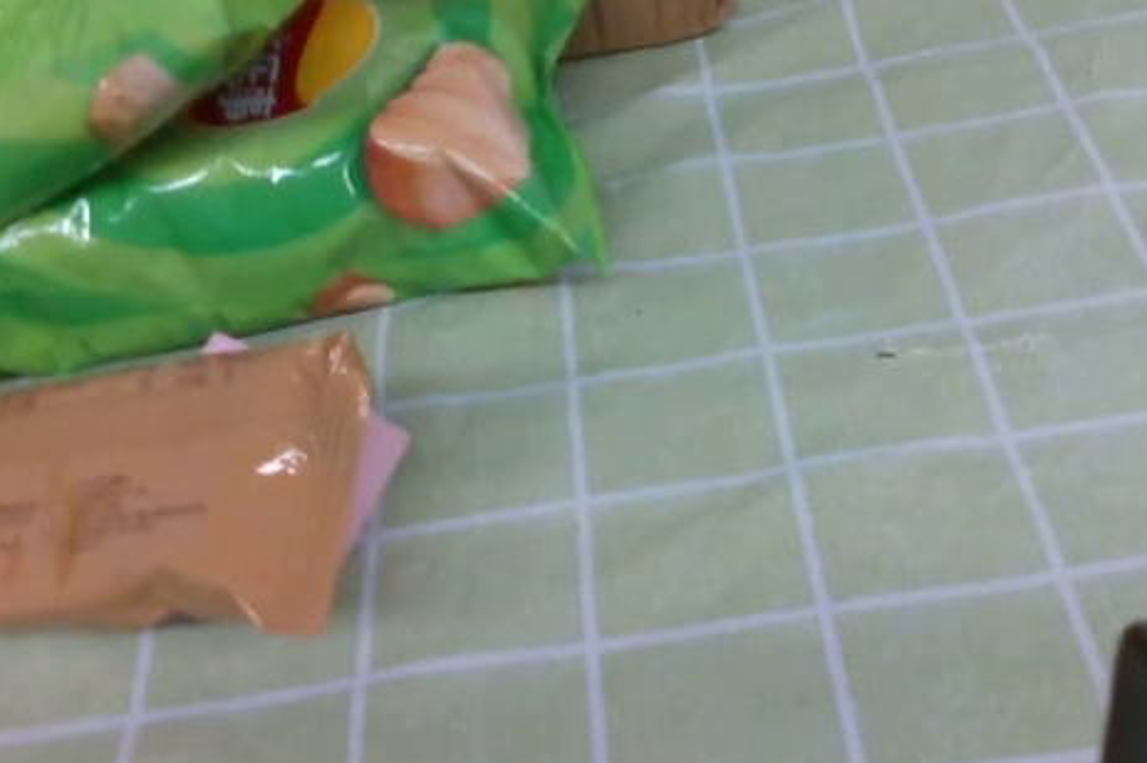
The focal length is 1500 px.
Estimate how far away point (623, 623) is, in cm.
31.7
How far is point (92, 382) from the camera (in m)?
0.323
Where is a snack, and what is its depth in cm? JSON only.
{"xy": [33, 11], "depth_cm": 34.7}
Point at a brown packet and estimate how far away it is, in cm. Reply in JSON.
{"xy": [142, 496], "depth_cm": 30.0}
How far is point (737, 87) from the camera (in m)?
0.459
